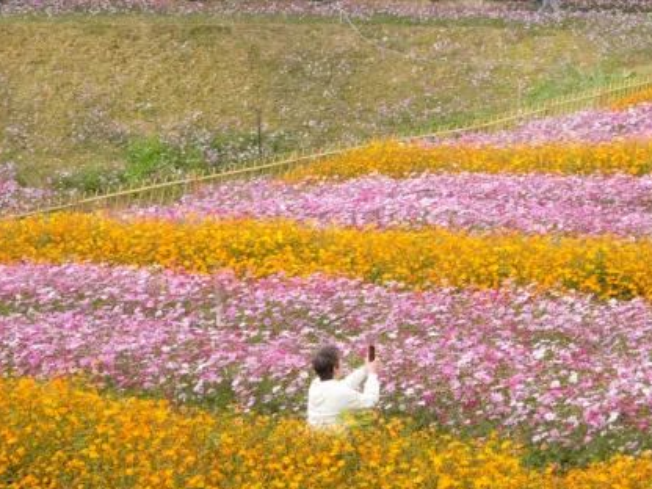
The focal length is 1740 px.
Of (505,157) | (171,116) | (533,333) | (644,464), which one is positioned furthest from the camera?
(171,116)

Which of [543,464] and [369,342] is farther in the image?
[369,342]

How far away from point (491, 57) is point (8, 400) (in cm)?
2074

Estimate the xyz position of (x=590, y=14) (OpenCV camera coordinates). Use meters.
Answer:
(5.68, -4.96, 37.34)

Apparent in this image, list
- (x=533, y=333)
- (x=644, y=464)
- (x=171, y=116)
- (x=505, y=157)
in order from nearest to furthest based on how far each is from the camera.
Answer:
(x=644, y=464), (x=533, y=333), (x=505, y=157), (x=171, y=116)

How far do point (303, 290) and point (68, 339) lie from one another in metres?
2.32

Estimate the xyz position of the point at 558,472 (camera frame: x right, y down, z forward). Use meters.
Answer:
(1.60, 1.58, 11.93)

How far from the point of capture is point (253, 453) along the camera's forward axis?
472 inches

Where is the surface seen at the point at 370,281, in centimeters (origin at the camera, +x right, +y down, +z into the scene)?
(46, 38, 1811)

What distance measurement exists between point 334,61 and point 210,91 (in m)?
2.55

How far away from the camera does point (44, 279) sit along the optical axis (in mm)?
19074

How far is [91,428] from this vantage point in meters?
13.1

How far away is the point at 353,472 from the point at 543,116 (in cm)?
1704

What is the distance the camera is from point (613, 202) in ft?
67.0

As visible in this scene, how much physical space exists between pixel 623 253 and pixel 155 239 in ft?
19.7

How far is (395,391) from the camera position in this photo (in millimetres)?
13508

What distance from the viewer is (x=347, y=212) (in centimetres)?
2140

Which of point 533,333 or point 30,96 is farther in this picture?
point 30,96

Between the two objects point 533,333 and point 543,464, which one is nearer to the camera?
point 543,464

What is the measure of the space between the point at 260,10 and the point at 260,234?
71.3 ft

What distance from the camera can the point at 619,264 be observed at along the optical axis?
1703 centimetres

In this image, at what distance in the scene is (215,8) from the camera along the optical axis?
41.2 m

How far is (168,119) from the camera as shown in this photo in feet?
105
